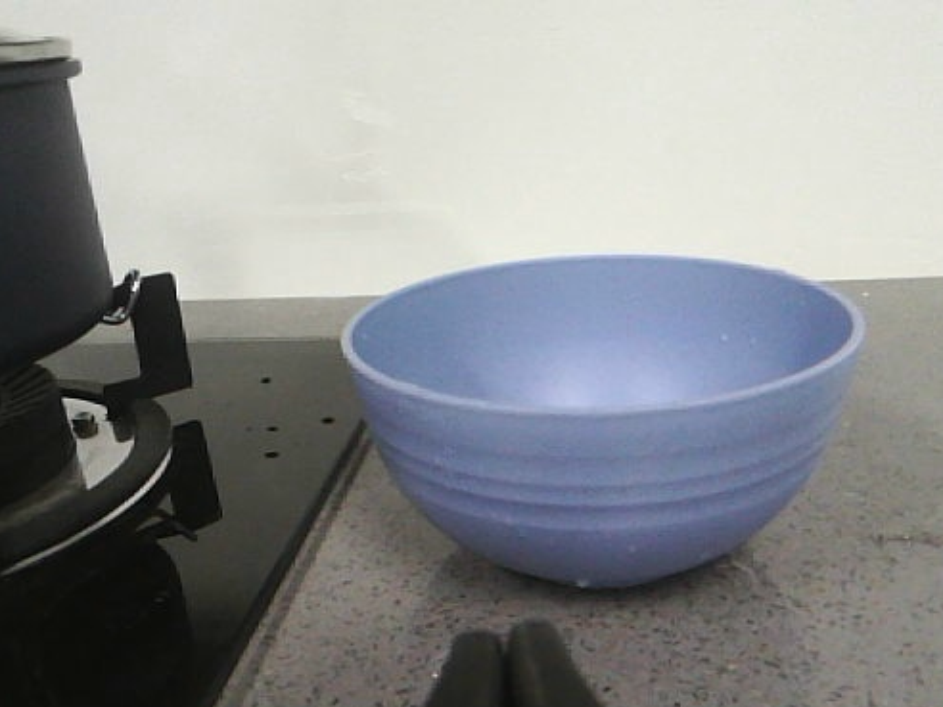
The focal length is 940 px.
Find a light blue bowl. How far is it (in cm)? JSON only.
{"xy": [600, 420], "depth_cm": 21.1}
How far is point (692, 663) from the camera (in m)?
0.246
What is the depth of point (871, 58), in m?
0.535
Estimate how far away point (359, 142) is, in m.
0.562
